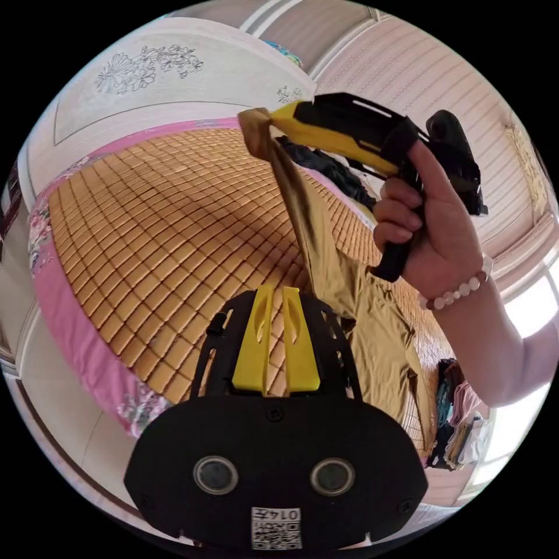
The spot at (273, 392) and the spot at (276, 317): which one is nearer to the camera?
The spot at (273, 392)
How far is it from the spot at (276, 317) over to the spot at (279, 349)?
~2.0 inches
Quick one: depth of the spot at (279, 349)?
~9.1 inches
